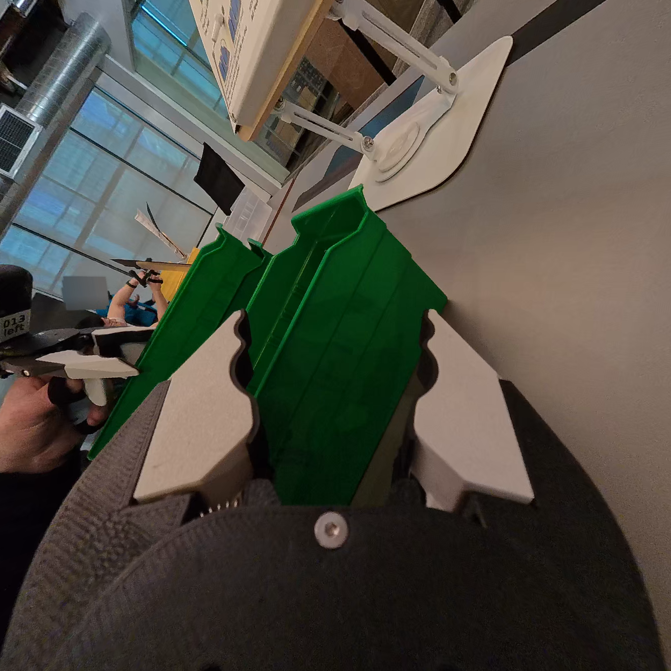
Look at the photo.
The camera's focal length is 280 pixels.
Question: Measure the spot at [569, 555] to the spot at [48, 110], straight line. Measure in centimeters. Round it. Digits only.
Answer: 537

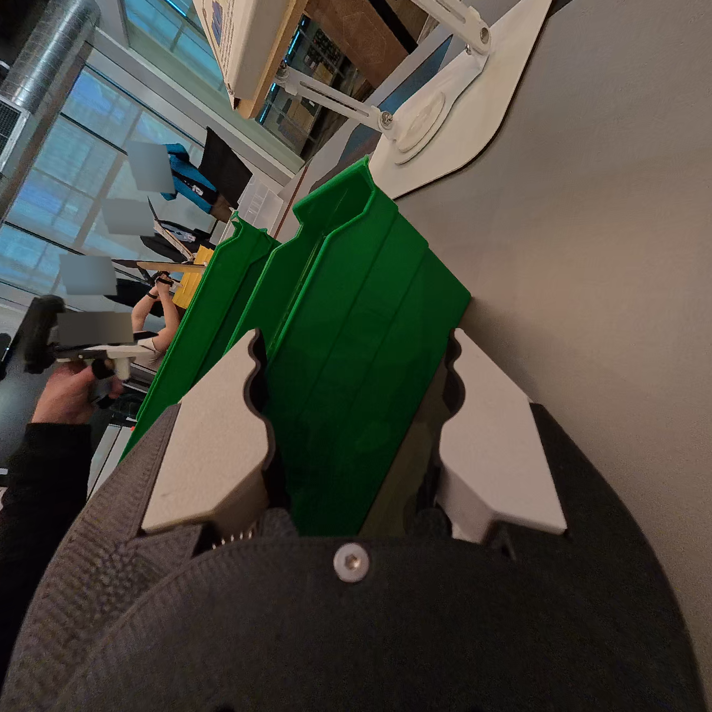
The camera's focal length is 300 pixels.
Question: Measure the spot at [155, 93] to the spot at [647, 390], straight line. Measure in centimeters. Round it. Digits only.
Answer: 619

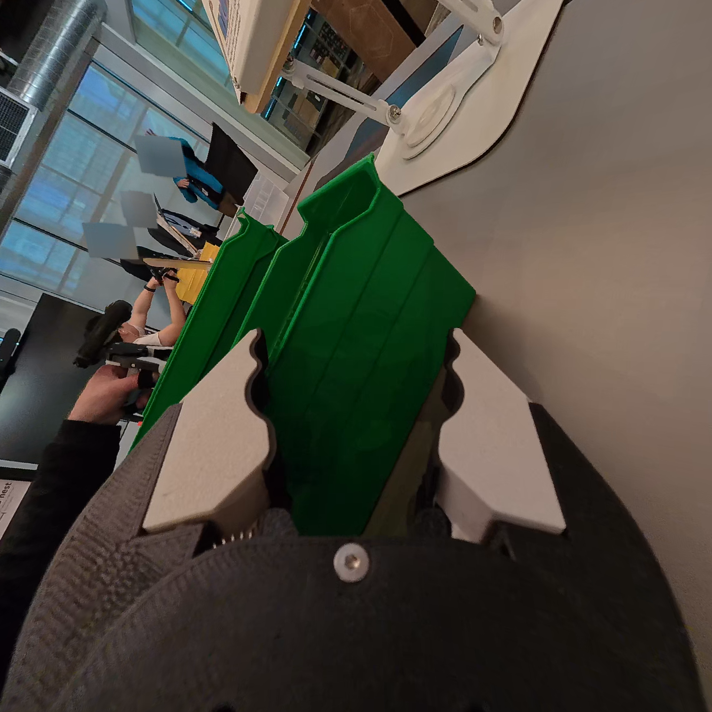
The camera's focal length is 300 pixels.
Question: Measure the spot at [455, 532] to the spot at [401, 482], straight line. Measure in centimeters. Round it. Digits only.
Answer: 11

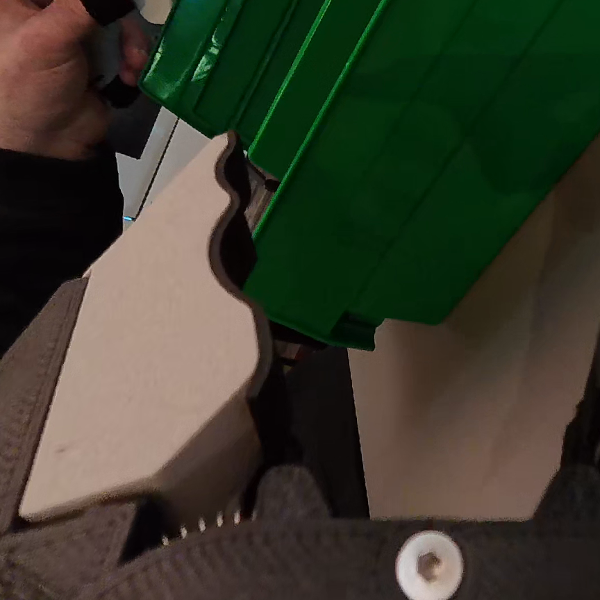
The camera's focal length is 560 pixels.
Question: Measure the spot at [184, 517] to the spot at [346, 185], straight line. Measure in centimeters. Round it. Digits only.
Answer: 14

